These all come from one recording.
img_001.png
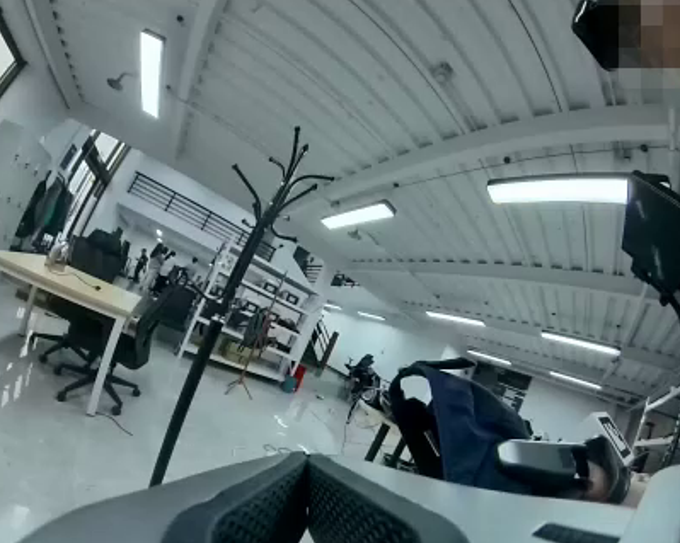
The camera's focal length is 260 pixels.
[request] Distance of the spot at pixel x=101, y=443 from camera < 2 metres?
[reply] Yes.
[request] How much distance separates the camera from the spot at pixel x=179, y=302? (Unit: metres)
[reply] 3.44
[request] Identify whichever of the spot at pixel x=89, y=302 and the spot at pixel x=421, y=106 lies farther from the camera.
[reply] spot at pixel x=421, y=106
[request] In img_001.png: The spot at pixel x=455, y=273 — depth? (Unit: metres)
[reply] 3.70
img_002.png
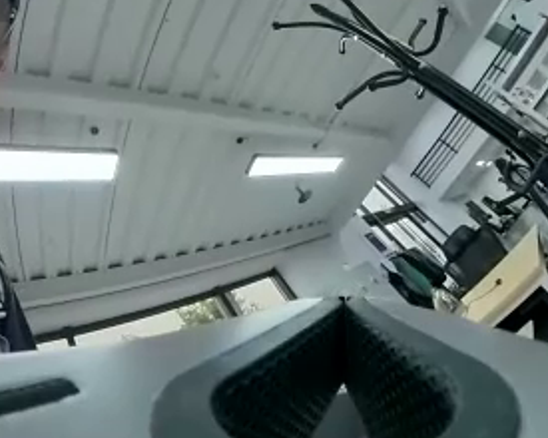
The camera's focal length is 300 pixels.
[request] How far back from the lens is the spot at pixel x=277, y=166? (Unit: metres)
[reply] 2.60
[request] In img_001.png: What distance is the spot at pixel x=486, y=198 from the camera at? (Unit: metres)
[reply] 2.40
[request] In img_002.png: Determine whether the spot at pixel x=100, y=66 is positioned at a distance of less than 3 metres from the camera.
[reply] Yes.
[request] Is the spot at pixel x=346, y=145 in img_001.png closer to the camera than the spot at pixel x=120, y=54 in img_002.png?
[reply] No.
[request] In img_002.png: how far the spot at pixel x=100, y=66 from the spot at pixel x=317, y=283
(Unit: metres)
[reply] 3.79
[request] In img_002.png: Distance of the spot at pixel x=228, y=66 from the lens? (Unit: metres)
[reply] 2.01
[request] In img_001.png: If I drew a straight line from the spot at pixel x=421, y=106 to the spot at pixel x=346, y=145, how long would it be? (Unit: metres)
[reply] 0.91
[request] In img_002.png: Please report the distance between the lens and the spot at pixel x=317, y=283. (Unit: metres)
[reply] 4.47
